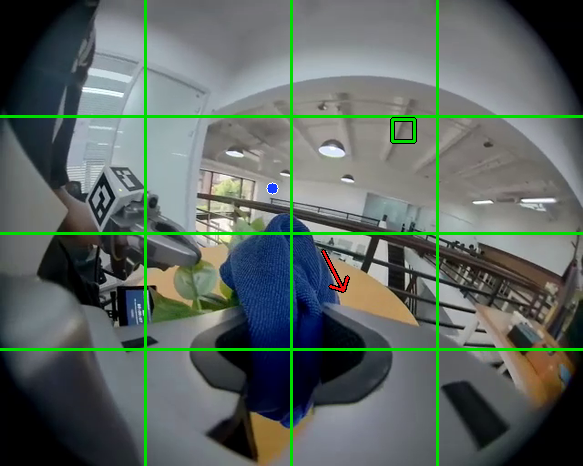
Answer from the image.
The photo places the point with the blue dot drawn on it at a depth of 22.4 feet.
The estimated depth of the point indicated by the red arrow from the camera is 1.8 feet.
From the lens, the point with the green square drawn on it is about 8.3 feet away.
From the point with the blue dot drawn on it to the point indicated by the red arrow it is 22.7 feet.
